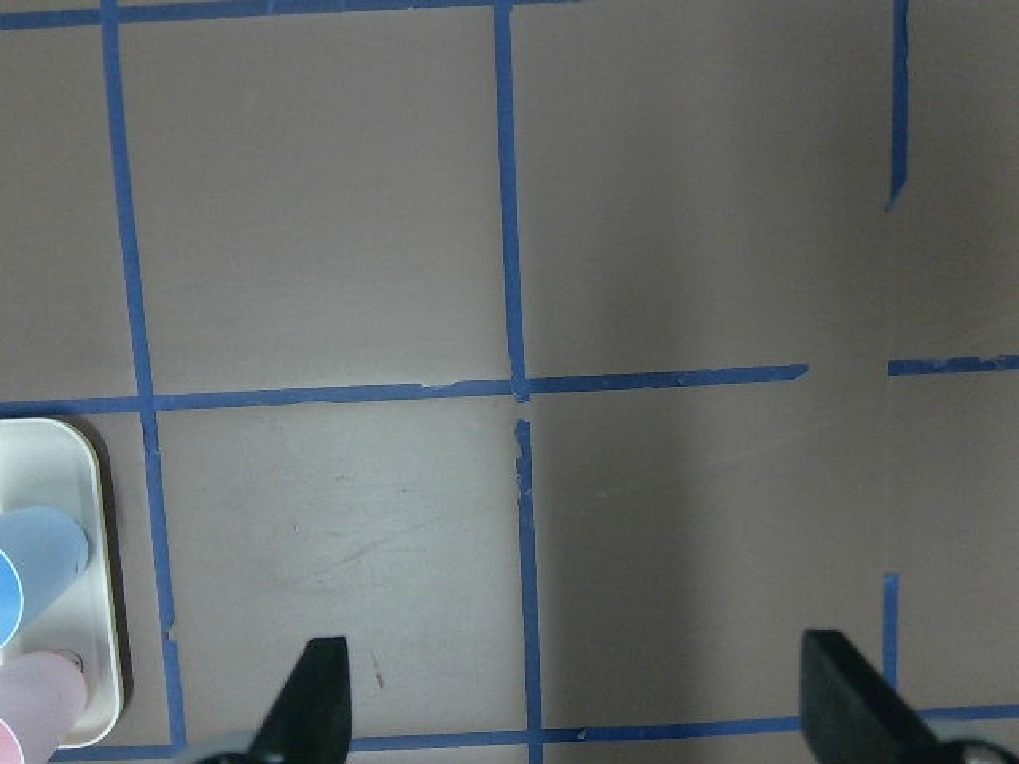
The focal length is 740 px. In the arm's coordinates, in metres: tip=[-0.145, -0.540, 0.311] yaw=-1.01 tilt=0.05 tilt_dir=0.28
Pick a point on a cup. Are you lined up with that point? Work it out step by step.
Cup: pixel (43, 548)
Going straight down, the gripper lands at: (530, 442)
Error right in the image: about -0.288 m
Error up in the image: about -0.049 m
Image right, in the arm's axes = (cos(yaw), sin(yaw)) = (cos(-1.01), sin(-1.01)) = (0.532, -0.847)
Image up, in the arm's axes = (-sin(yaw), cos(yaw)) = (0.847, 0.532)
Move = error right * image right + error up * image up = -0.288 * (0.532, -0.847) + (-0.049) * (0.847, 0.532) = (-0.195, 0.218) m
New position = tip + move = (-0.145, -0.540) + (-0.195, 0.218) = (-0.340, -0.322) m
Length of the move = sqrt((-0.195)^2 + 0.218^2) = 0.292 m
Lined up (within 0.02 m)? 0.292 >= 0.02, so no
